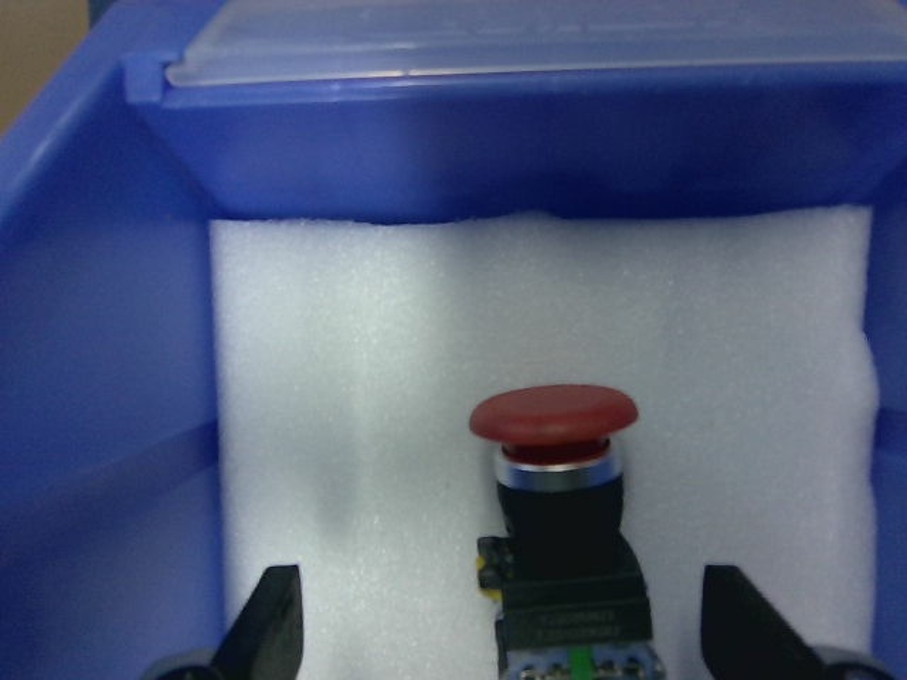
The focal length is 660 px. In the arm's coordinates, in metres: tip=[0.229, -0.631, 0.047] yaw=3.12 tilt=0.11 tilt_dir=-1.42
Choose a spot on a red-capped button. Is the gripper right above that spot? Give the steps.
Red-capped button: pixel (571, 418)
Going straight down, the gripper lands at: (508, 578)
Offset right in the image ≈ 0.013 m
Offset up in the image ≈ 0.041 m
Image right, in the arm's axes = (cos(yaw), sin(yaw)) = (cos(3.12), sin(3.12)) = (-1.000, 0.022)
Image up, in the arm's axes = (-sin(yaw), cos(yaw)) = (-0.022, -1.000)
Move = offset right × image right + offset up × image up = 0.013 × (-1.000, 0.022) + 0.041 × (-0.022, -1.000) = (-0.014, -0.041) m
Goal = tip + move = (0.229, -0.631) + (-0.014, -0.041) = (0.215, -0.672) m
Length of the move = √((-0.014)² + (-0.041)²) = 0.043 m
Lined up (within 0.02 m)? 0.043 ≥ 0.02, so no
